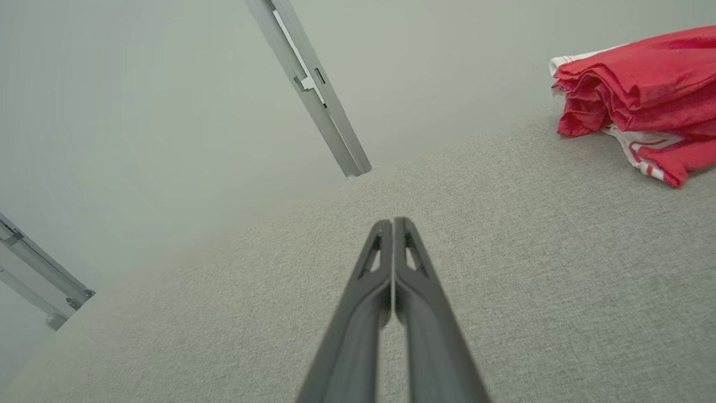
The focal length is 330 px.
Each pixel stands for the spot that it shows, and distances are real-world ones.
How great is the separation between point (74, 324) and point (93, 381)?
25.5 centimetres

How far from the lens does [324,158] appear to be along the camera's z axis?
2.754ft

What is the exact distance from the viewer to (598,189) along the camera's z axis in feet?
0.813

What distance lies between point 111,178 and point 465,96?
3.092 feet

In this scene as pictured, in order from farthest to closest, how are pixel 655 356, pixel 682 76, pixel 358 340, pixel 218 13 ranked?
1. pixel 218 13
2. pixel 682 76
3. pixel 655 356
4. pixel 358 340

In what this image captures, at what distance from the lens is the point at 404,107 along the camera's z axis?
2.430 ft

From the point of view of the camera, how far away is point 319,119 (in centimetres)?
78.6

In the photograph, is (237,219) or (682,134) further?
(237,219)

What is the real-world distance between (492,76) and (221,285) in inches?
25.29

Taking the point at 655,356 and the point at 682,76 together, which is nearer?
the point at 655,356

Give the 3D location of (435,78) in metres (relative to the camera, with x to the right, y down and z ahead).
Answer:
(0.169, -0.263, 0.701)

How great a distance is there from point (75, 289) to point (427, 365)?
1496 millimetres

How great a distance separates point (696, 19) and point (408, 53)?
57.6 centimetres

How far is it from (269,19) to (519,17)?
499 mm

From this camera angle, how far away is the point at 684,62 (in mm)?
221

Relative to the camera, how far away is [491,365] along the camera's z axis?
0.611ft

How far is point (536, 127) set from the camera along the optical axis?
374 millimetres

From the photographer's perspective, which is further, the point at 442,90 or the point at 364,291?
the point at 442,90

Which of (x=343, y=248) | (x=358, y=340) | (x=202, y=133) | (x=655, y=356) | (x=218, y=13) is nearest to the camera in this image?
(x=358, y=340)

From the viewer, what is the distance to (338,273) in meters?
0.312

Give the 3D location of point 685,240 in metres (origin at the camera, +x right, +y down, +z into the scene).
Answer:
(0.203, 0.024, 0.186)

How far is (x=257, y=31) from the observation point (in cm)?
70.1

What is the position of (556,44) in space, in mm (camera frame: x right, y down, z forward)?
(405, -319, 639)
